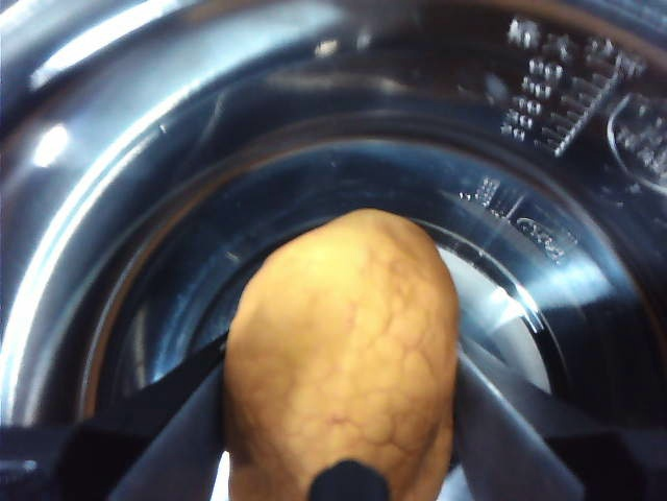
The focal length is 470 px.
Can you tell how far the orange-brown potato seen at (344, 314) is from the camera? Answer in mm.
89 mm
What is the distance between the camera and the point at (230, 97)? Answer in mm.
130 mm
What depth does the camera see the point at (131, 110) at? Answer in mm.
128 mm
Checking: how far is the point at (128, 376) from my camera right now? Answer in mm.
173 mm
